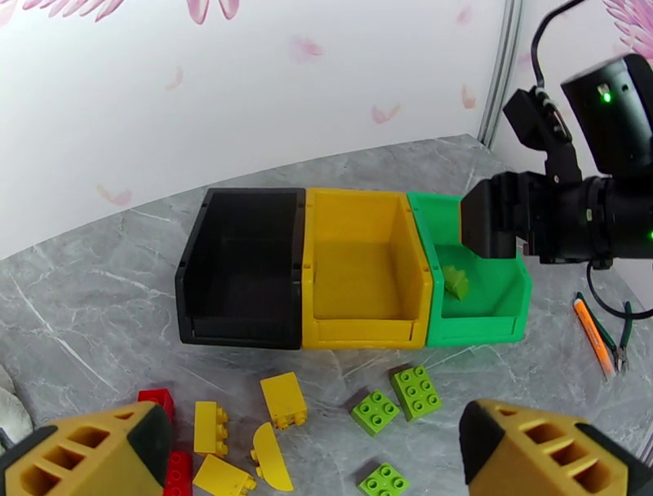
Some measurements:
(1) If you ran np.flipud on the photo, which side would the green container at (497, 319) appear on, right or left?
a. left b. right
Solution: b.
(2) If I tell the robot to shift its gripper rightward in the camera frame, will that help it reach the light green lego at (415, 391)?
a. yes b. no
Solution: a.
(3) Suppose the green container at (497, 319) gets bumped leftward in the photo. Does that move it toward the centre?
a. yes b. no
Solution: a.
(4) As the wrist camera sees it, which direction, left or right, takes the gripper away from contact with the light green lego at (415, 391)?
a. left b. right
Solution: a.
